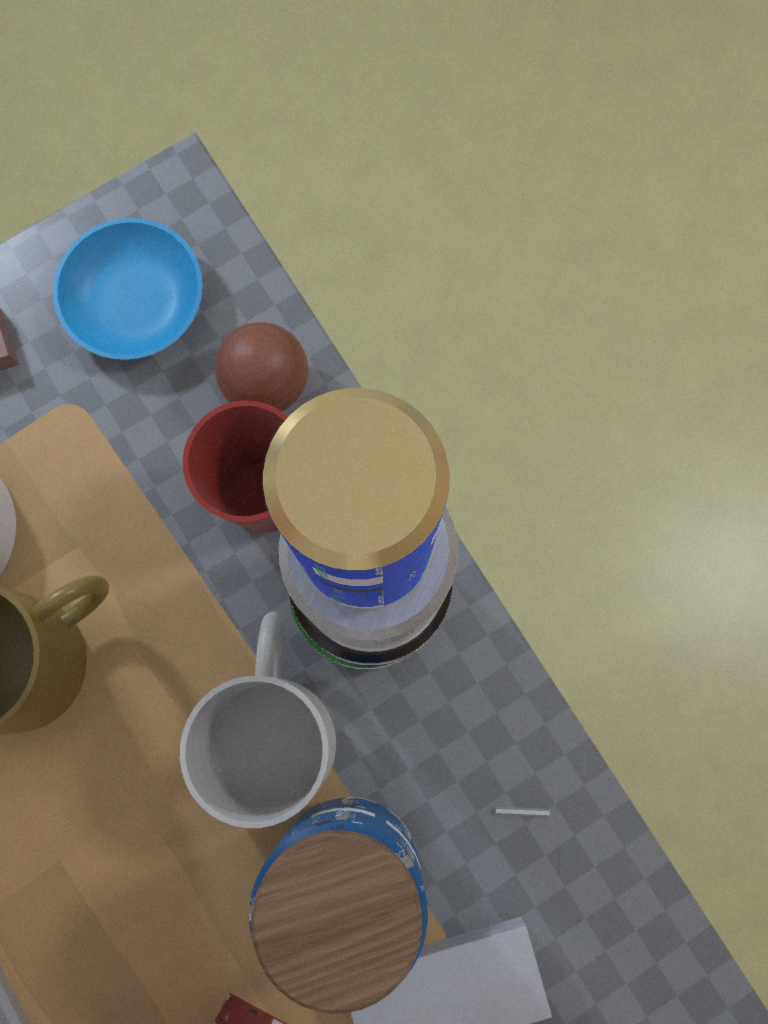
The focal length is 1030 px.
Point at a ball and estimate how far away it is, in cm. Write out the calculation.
Pixel: (261, 365)
Edge pixels: (216, 357), (307, 371)
Apparent size = √((307 - 216)² + (371 - 357)²) = 92 px
True size ≈ 5.4 cm
Depth = focal length · true size / apparent size = 1030 · 5.4 / 92 = 60.5 cm
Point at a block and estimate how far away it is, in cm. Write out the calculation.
Pixel: (468, 982)
Edge pixels: (352, 1019), (537, 966)
Apparent size = √((537 - 352)² + (1019 - 966)²) = 192 px
True size ≈ 10.6 cm
Depth = focal length · true size / apparent size = 1030 · 10.6 / 192 = 56.9 cm
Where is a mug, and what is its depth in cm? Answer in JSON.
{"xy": [258, 742], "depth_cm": 61.3}
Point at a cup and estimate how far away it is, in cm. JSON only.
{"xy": [232, 462], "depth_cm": 61.9}
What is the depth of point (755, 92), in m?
1.553
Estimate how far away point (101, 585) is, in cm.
57.8
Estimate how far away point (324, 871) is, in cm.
46.3
